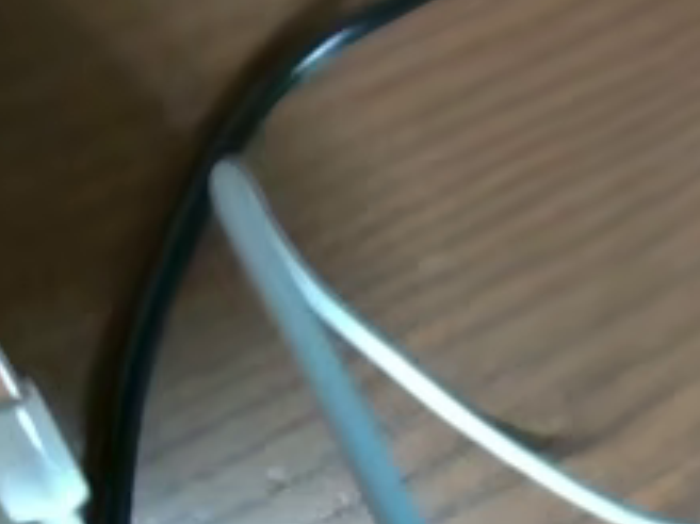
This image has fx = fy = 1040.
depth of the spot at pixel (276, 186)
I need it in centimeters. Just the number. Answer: 14.6
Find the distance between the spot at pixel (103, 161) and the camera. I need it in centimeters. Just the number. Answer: 13.7
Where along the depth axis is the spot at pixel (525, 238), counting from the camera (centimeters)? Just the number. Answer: 16.2
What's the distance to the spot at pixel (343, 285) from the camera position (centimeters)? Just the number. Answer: 15.0
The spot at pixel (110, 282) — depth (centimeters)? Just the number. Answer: 13.8
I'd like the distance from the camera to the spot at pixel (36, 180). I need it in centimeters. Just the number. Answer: 13.4
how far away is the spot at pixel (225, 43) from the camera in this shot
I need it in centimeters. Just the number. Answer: 14.3
